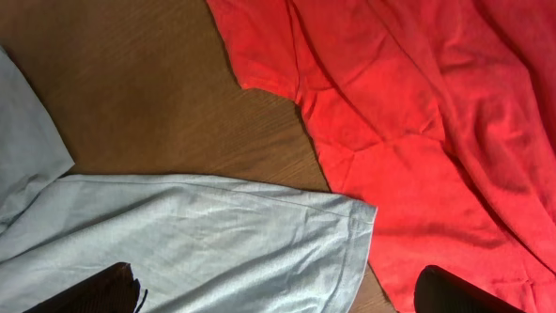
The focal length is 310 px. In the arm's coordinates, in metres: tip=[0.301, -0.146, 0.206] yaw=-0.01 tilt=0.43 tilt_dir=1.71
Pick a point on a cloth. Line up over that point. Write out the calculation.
Cloth: at (431, 84)
Spot straight below the gripper: (290, 202)
Error right in the picture ≈ 0.132 m
Error up in the picture ≈ 0.114 m
Picture right, in the arm's axes = (cos(yaw), sin(yaw)) = (cos(-0.01), sin(-0.01)) = (1.000, -0.010)
Picture up, in the arm's axes = (-sin(yaw), cos(yaw)) = (0.010, 1.000)
Move = error right × picture right + error up × picture up = 0.132 × (1.000, -0.010) + 0.114 × (0.010, 1.000) = (0.133, 0.113) m
Goal = tip + move = (0.301, -0.146) + (0.133, 0.113) = (0.434, -0.033) m
Distance to move = √(0.133² + 0.113²) = 0.175 m
Already lined up (within 0.02 m)? 0.175 ≥ 0.02, so no
